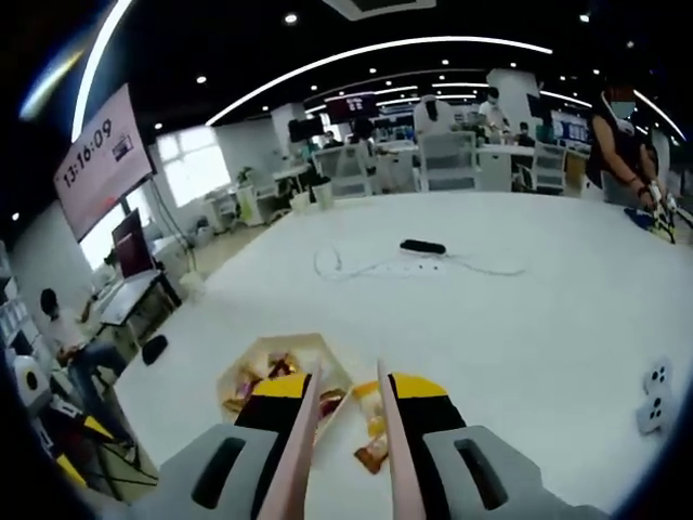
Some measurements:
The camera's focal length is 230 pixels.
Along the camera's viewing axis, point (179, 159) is 342.6cm out.
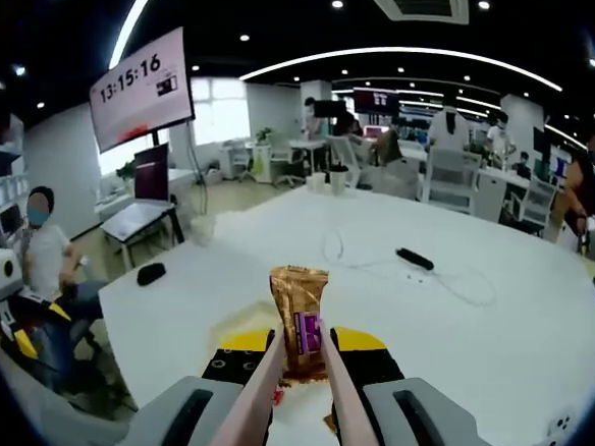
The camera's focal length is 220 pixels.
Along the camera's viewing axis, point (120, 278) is 50.3cm out.
